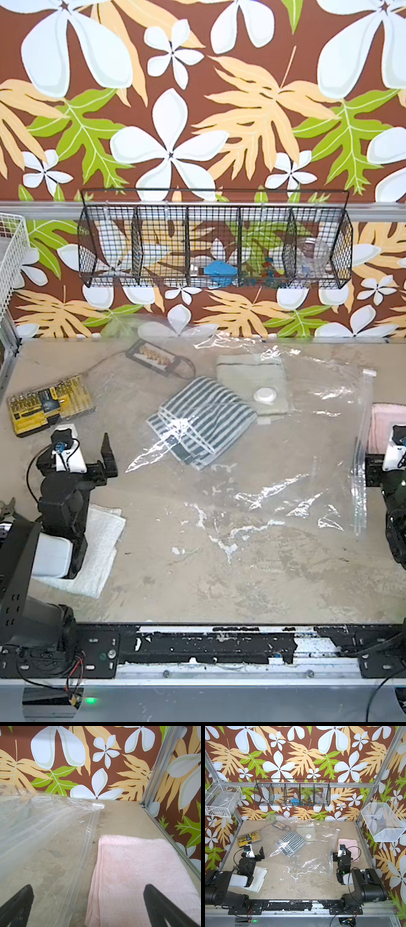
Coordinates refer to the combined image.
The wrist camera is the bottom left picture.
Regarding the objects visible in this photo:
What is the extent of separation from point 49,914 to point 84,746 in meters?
0.444

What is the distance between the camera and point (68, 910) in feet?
0.546

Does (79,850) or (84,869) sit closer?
(84,869)

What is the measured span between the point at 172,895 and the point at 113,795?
40.5 cm

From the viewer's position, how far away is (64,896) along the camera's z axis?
17.9cm

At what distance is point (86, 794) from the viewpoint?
0.490 metres

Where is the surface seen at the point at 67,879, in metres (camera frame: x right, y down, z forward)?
(-0.060, 0.090, 0.200)

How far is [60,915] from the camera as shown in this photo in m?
0.160

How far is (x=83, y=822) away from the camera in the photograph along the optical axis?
13.20 inches

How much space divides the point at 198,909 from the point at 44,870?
0.794ft

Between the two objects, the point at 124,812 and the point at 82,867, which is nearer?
the point at 82,867

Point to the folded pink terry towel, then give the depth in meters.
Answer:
(136, 865), 0.213 meters

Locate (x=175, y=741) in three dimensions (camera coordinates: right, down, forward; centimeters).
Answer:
(24.7, -26.2, 40.6)

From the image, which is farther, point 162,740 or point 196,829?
point 162,740

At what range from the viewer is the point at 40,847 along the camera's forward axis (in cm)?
24.2

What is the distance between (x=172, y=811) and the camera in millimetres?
427

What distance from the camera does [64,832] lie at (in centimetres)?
28.9
